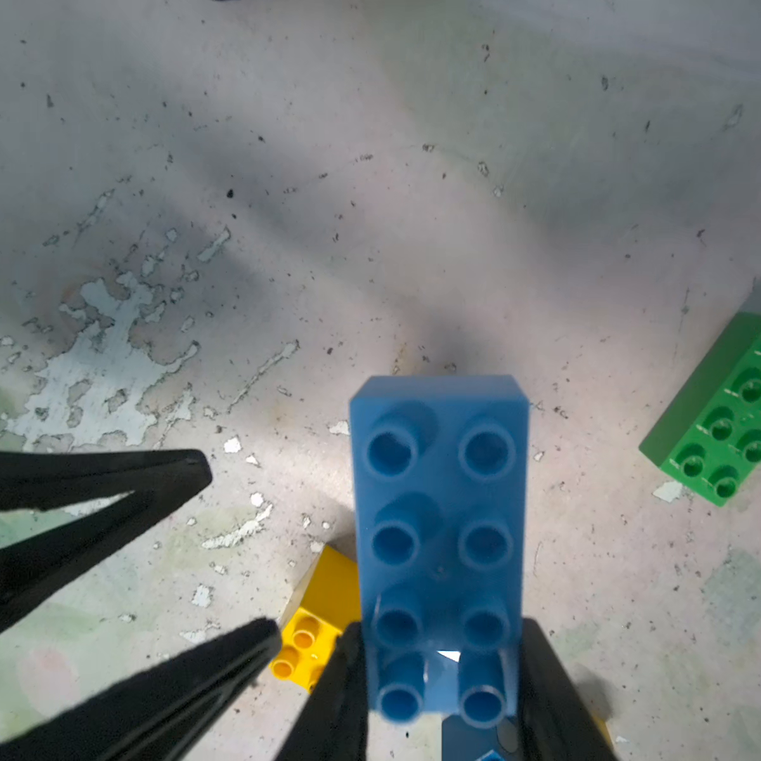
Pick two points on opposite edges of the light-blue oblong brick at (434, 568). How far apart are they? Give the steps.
Physical size ≈ 3.2 cm
Edges: (358, 568), (523, 568)
Apparent size = 523 - 358 = 165 px
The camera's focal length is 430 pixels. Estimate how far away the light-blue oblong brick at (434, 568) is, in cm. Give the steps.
Depth = focal length · physical size / apparent size = 430 · 3.2 / 165 = 8.3 cm
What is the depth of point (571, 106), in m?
0.15
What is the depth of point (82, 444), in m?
0.19
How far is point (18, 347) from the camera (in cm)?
18.0
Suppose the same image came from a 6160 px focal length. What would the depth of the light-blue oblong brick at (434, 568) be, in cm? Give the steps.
Depth = focal length · physical size / apparent size = 6160 · 3.2 / 165 = 119.5 cm
